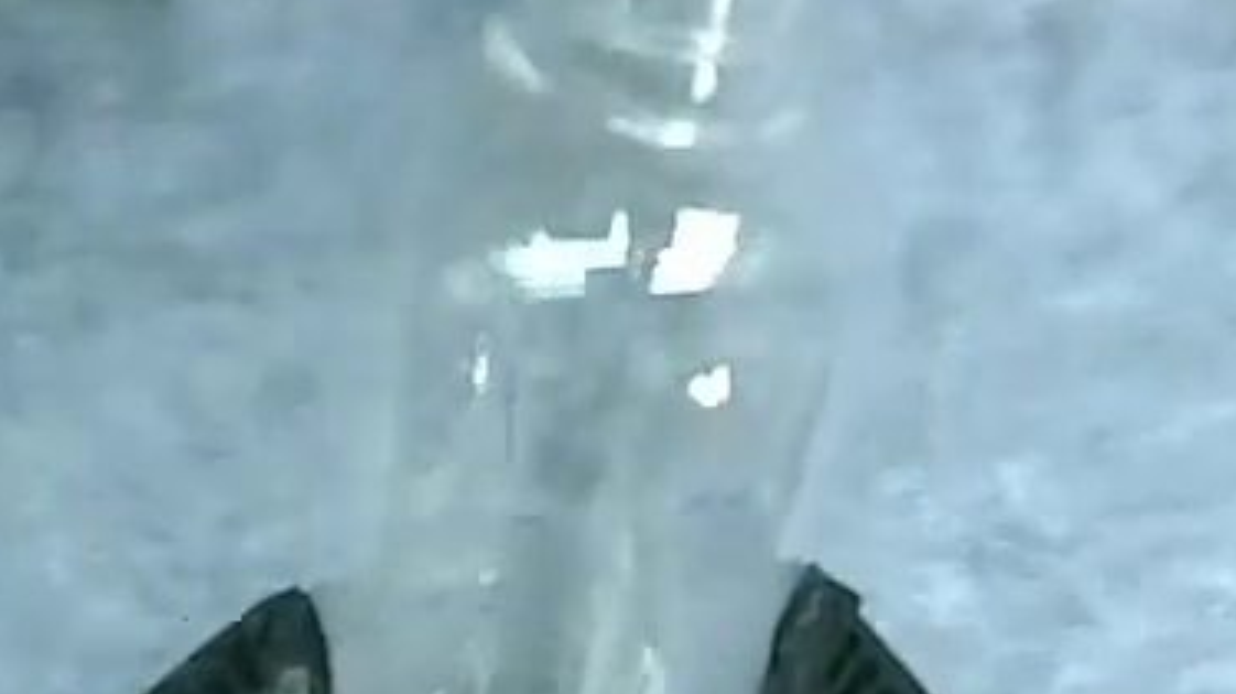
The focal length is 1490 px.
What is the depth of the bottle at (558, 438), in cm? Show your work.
Physical size ~ 3.5 cm
Endpoints: (399, 400), (791, 495)
Apparent size = sqrt((791 - 399)**2 + (495 - 400)**2) = 403 px
Distance from the camera = focal length * physical size / apparent size = 1490 * 3.5 / 403 = 12.9 cm
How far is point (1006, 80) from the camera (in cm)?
12.0
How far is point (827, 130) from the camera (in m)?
0.121
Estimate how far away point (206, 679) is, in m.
0.108
